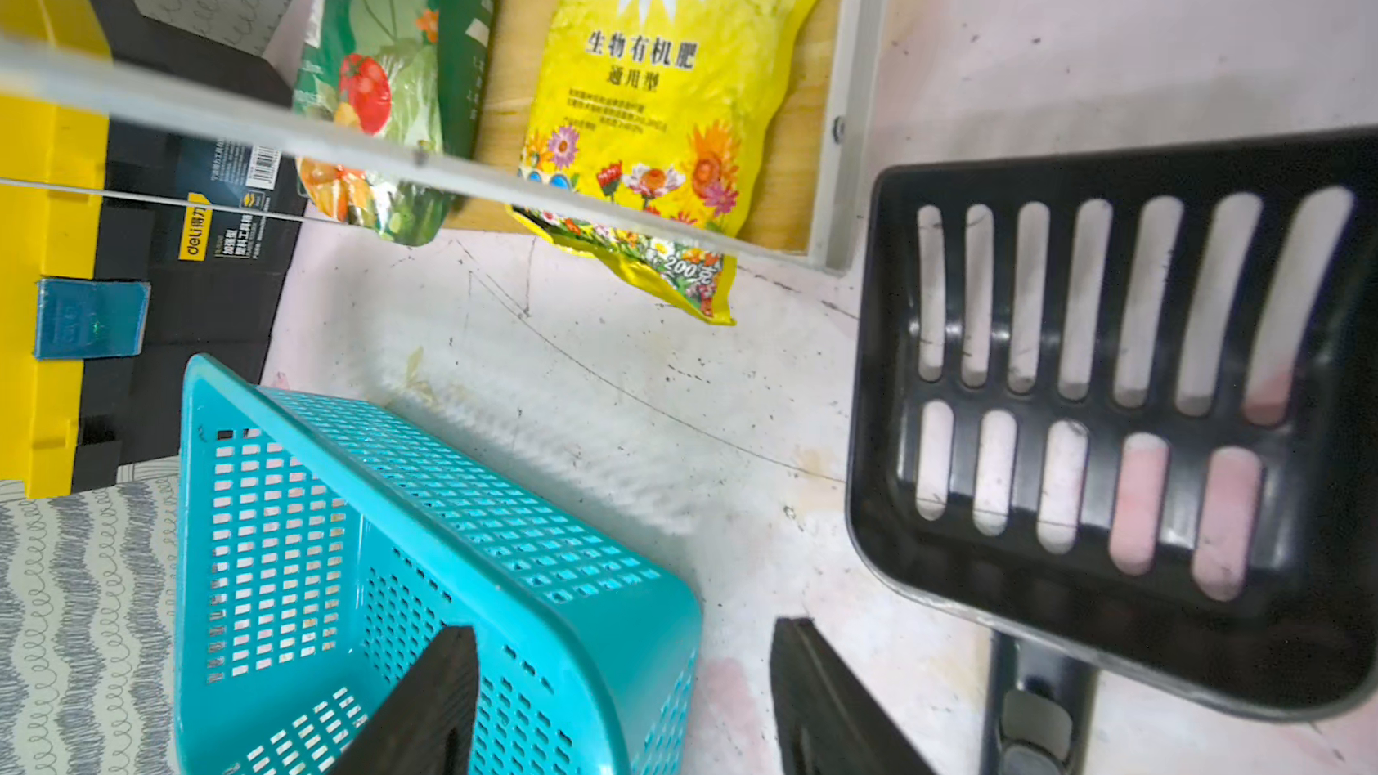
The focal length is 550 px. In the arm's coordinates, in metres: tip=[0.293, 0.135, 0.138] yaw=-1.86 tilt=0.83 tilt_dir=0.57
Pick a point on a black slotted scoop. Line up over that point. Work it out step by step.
Black slotted scoop: pixel (1151, 507)
Where the gripper would land: (850, 508)
Error right in the picture ~ 0.076 m
Error up in the picture ~ 0.013 m
Picture right, in the arm's axes = (cos(yaw), sin(yaw)) = (cos(-1.86), sin(-1.86)) = (-0.285, -0.958)
Picture up, in the arm's axes = (-sin(yaw), cos(yaw)) = (0.958, -0.285)
Move = error right * picture right + error up * picture up = 0.076 * (-0.285, -0.958) + 0.013 * (0.958, -0.285) = (-0.009, -0.077) m
Target = tip + move = (0.293, 0.135) + (-0.009, -0.077) = (0.284, 0.058) m
Length of the move = sqrt((-0.009)**2 + (-0.077)**2) = 0.078 m
Lined up already (within 0.02 m)? 0.078 >= 0.02, so no
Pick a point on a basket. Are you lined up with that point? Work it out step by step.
Basket: pixel (356, 538)
Where the gripper would land: (850, 508)
Error right in the picture ~ -0.333 m
Error up in the picture ~ -0.071 m
Picture right, in the arm's axes = (cos(yaw), sin(yaw)) = (cos(-1.86), sin(-1.86)) = (-0.285, -0.958)
Picture up, in the arm's axes = (-sin(yaw), cos(yaw)) = (0.958, -0.285)
Move = error right * picture right + error up * picture up = -0.333 * (-0.285, -0.958) + (-0.071) * (0.958, -0.285) = (0.027, 0.339) m
Target = tip + move = (0.293, 0.135) + (0.027, 0.339) = (0.320, 0.474) m
Length of the move = sqrt(0.027**2 + 0.339**2) = 0.340 m
Lined up (within 0.02 m)? 0.340 >= 0.02, so no
